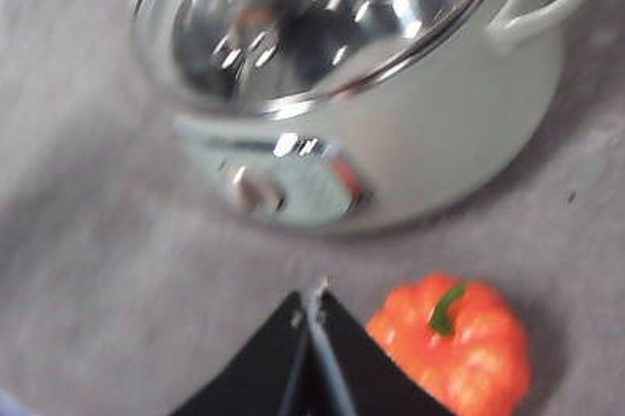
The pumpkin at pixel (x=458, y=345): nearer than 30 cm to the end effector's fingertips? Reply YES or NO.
YES
